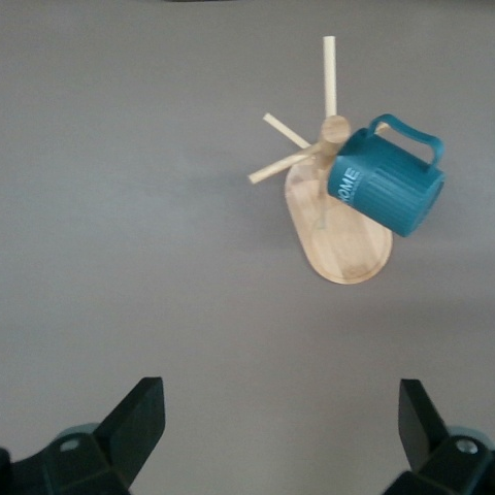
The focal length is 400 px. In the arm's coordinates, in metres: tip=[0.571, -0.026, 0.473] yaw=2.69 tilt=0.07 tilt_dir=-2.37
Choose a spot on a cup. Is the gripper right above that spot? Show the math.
Cup: pixel (377, 177)
Going straight down, the gripper lands at: (294, 283)
Offset right in the picture ≈ 0.086 m
Offset up in the picture ≈ 0.126 m
Picture right, in the arm's axes = (cos(yaw), sin(yaw)) = (cos(2.69), sin(2.69)) = (-0.900, 0.436)
Picture up, in the arm's axes = (-sin(yaw), cos(yaw)) = (-0.436, -0.900)
Move = offset right × picture right + offset up × picture up = 0.086 × (-0.900, 0.436) + 0.126 × (-0.436, -0.900) = (-0.132, -0.076) m
Target = tip + move = (0.571, -0.026) + (-0.132, -0.076) = (0.439, -0.102) m
Length of the move = √((-0.132)² + (-0.076)²) = 0.152 m
Lined up (within 0.02 m)? 0.152 ≥ 0.02, so no
